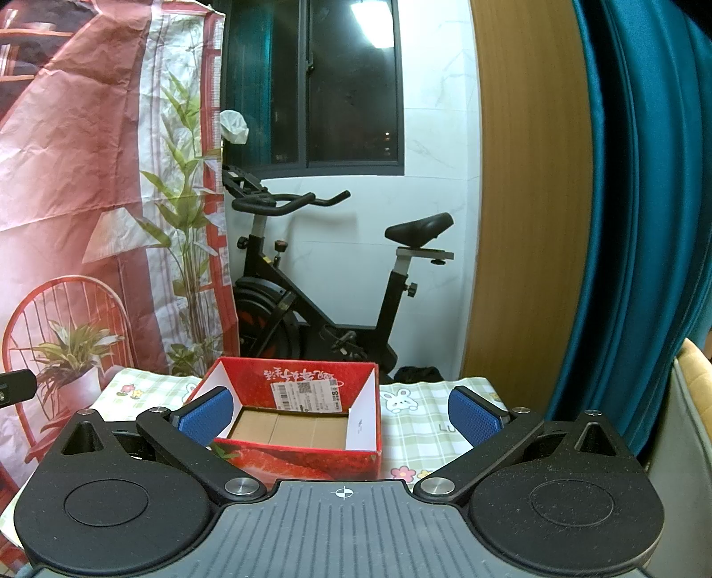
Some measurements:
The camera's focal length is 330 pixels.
Q1. Depth-wise, which is further back, the spot at pixel 586,146 or the spot at pixel 305,352? Use a full sentence.
A1. Between the spot at pixel 305,352 and the spot at pixel 586,146, the one that lies farther from the camera is the spot at pixel 305,352.

Q2. Work out how far the spot at pixel 438,145 is from the camera's viewpoint. Use a full sentence.
A2. The camera sees the spot at pixel 438,145 at a depth of 1.23 meters.

Q3. Depth ordering question: the spot at pixel 324,65 in front of the spot at pixel 210,307 relative to the camera? Reply YES or NO.
A3. NO.

Q4. whats closer to the camera the spot at pixel 417,225 or the spot at pixel 273,221
Use a full sentence.
A4. When the spot at pixel 417,225 and the spot at pixel 273,221 are compared by distance to the camera, the closer is the spot at pixel 417,225.

